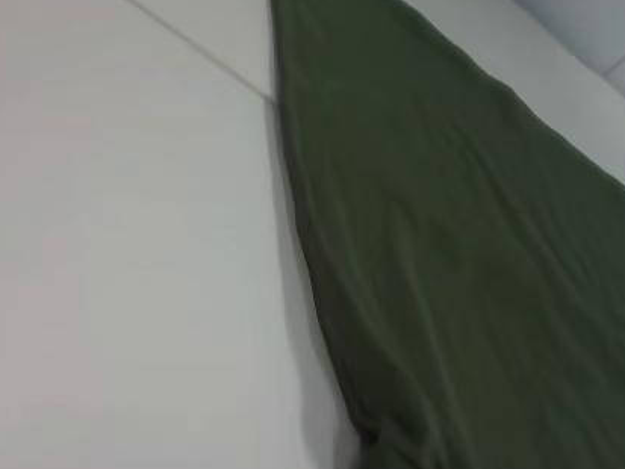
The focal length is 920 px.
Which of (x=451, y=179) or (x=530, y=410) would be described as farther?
(x=451, y=179)

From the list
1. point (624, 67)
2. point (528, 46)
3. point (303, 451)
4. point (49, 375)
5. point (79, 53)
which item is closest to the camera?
point (49, 375)

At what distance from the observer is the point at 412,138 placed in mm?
491

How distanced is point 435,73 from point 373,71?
91 mm

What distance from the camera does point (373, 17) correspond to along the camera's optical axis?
57.2cm

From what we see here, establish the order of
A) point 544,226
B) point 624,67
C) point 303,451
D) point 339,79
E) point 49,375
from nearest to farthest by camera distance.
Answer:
point 49,375, point 303,451, point 339,79, point 544,226, point 624,67

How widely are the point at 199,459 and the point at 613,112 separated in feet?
2.763

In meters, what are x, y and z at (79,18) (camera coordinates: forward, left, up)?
(0.334, 0.082, 0.076)

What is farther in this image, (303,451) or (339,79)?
(339,79)

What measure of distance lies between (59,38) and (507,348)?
0.225 m

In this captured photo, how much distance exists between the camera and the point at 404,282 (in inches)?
14.68

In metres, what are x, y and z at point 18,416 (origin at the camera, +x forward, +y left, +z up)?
(0.202, 0.064, -0.040)

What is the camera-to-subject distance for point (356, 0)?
570 mm

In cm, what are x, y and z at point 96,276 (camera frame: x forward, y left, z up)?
(25.0, 5.8, -1.1)

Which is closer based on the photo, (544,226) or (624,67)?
(544,226)

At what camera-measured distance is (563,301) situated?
49.1 centimetres

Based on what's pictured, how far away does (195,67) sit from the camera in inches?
14.76

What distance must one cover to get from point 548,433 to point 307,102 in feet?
0.597

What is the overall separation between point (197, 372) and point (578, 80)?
789mm

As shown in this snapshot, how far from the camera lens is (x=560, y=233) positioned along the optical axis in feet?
1.861

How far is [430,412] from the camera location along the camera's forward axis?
0.910 feet

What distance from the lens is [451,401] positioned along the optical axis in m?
0.332

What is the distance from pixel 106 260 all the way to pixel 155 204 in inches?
1.54
